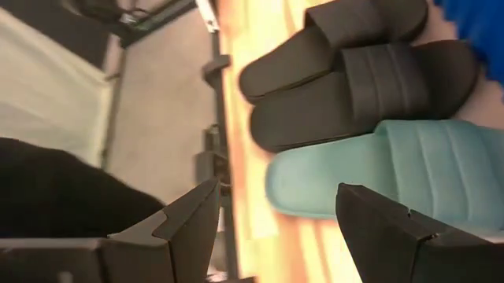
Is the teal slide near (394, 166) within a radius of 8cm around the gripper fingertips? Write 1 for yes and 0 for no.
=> 0
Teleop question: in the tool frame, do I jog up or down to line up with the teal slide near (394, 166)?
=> down
